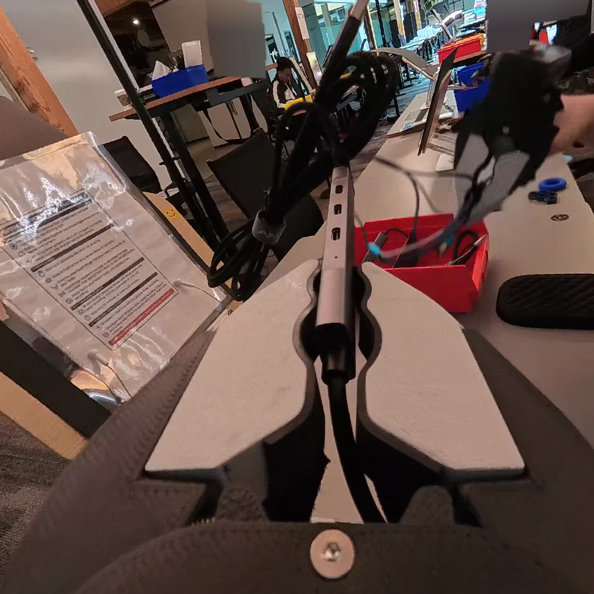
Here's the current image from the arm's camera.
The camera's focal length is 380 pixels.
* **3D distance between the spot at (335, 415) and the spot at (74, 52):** 6283 mm
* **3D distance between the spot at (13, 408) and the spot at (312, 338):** 433 mm
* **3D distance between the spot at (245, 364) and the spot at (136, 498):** 32 mm
